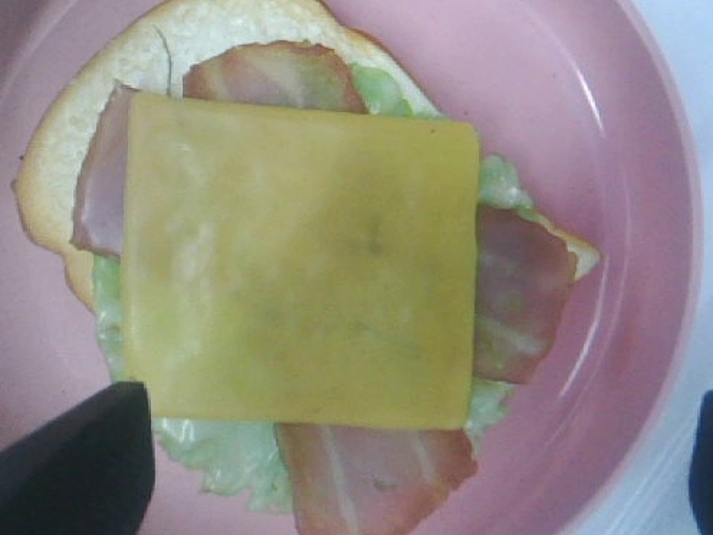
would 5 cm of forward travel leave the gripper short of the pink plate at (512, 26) Yes
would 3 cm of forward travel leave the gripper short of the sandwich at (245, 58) Yes
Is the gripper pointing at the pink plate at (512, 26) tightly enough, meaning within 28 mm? No
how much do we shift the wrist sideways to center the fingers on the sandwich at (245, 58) Left 43 mm
